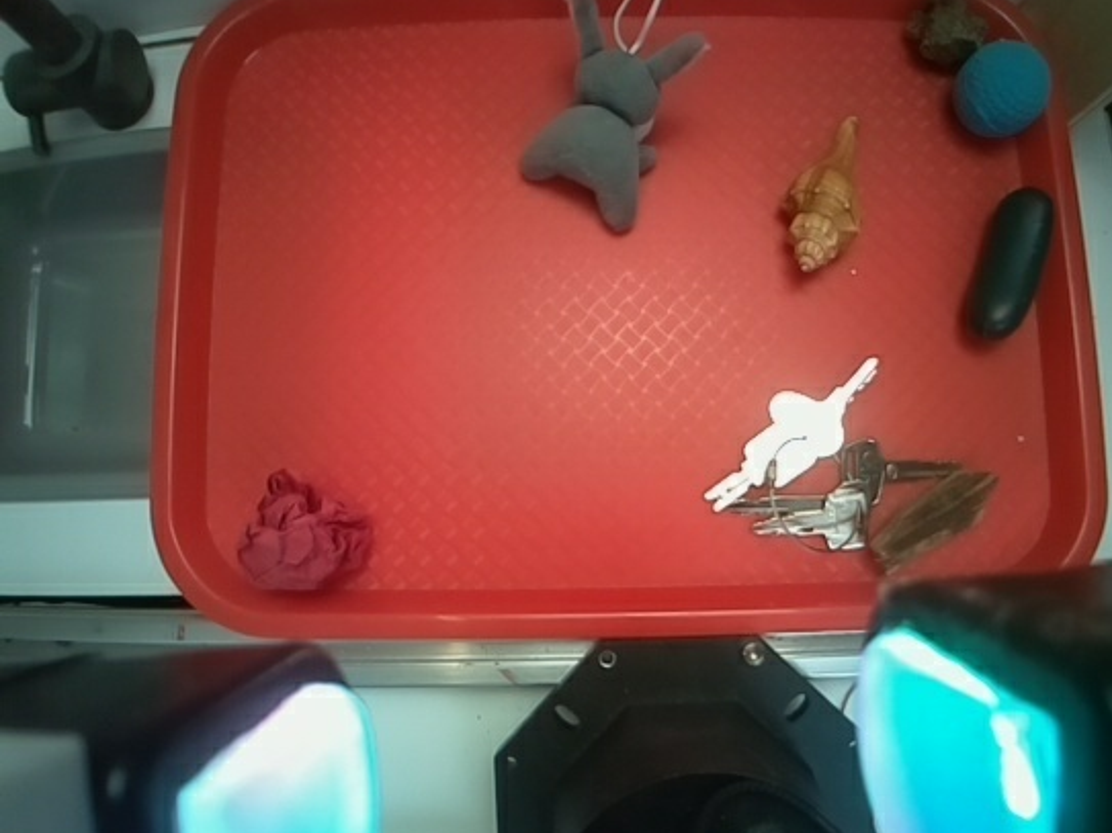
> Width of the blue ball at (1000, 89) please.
Approx. 4.3 cm.
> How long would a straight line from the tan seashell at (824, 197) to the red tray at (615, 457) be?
Approx. 14.2 cm.
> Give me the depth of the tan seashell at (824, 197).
Approx. 28.2 cm.
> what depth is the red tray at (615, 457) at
Approx. 30.0 cm.
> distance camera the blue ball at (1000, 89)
Approx. 29.1 cm.
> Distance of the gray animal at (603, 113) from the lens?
Approx. 28.1 cm.
